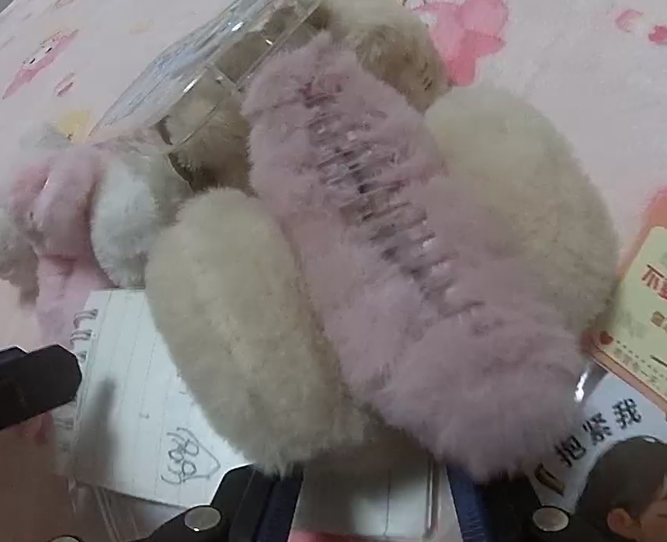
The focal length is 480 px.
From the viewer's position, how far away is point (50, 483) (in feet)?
0.478

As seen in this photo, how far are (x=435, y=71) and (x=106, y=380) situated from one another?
15.7 cm

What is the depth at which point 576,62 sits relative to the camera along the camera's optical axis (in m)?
0.146

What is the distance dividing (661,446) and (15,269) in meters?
0.237

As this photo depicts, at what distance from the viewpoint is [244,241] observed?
3.72 inches

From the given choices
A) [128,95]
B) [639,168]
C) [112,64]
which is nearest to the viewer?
[639,168]

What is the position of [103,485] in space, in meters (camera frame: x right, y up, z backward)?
(-0.079, -0.070, -0.136)

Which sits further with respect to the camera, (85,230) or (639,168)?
(85,230)

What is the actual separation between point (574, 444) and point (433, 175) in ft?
0.229

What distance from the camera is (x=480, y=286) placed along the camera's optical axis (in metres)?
0.075

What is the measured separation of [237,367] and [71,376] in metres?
0.085

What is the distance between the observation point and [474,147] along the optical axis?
0.096 meters

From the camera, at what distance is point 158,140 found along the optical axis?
14.5 cm

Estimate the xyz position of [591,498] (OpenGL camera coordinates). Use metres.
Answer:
(0.059, -0.052, -0.089)

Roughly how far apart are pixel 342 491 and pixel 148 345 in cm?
8.4

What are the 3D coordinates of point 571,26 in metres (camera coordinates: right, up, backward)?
(0.091, 0.100, -0.155)

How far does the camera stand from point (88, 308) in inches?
6.76

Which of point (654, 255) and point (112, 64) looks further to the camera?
point (112, 64)

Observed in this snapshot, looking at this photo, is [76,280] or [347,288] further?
[76,280]

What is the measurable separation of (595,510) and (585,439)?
0.018 m

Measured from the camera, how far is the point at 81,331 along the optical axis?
0.551 feet

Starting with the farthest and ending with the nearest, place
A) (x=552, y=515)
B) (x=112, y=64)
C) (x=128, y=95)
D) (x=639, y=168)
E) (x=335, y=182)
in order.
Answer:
(x=112, y=64)
(x=128, y=95)
(x=639, y=168)
(x=335, y=182)
(x=552, y=515)

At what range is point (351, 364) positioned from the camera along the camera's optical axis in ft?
0.259
